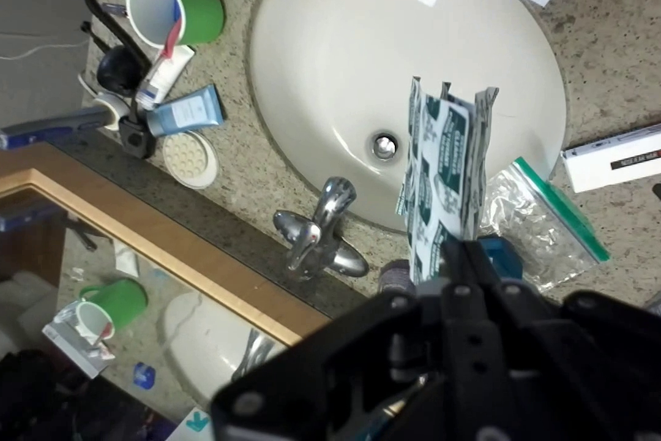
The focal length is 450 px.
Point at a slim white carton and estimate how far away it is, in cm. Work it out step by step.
Location: (653, 150)
Edges: (648, 126), (660, 174)
Size in pixels = √((660 - 648)² + (174 - 126)²) = 49 px
Actual size ≈ 5.0 cm
Distance = focal length · actual size / size in pixels = 450 · 5.0 / 49 = 45.9 cm
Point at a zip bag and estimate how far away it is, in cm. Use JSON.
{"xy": [527, 226], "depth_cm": 56.4}
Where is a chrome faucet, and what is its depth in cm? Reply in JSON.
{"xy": [320, 235], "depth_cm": 53.8}
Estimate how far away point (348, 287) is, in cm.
67.3
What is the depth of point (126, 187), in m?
0.631
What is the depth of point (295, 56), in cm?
56.9
